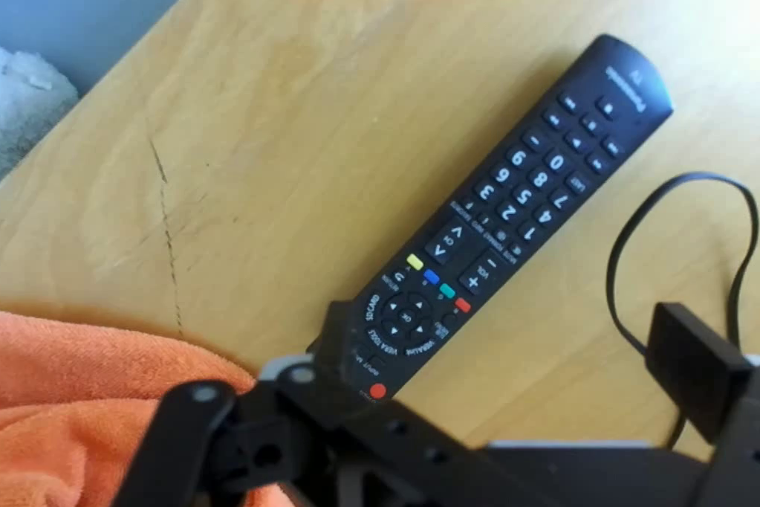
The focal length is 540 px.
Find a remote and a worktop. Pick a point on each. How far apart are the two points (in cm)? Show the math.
Remote: at (489, 213), depth ≈ 25.8 cm
Worktop: at (289, 147), depth ≈ 27.3 cm
Offset across the image ≈ 10.4 cm
Depth offset = 27.3 - 25.8 = 1.5 cm
Straight-line distance = sqrt(offset across the image^2 + depth offset^2) = sqrt(10.4^2 + 1.5^2) = 10.5 cm
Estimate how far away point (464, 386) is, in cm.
31.1
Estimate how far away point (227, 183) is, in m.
0.28
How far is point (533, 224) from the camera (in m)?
0.26
